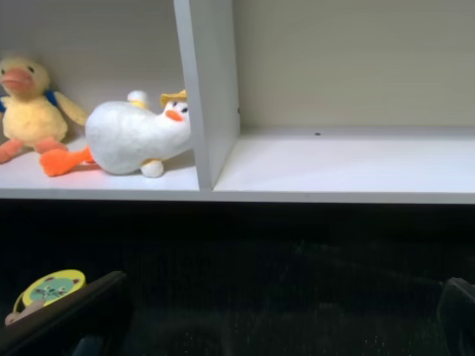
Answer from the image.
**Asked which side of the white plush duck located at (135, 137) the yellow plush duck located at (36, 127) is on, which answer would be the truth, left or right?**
left

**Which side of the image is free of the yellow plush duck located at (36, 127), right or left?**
right

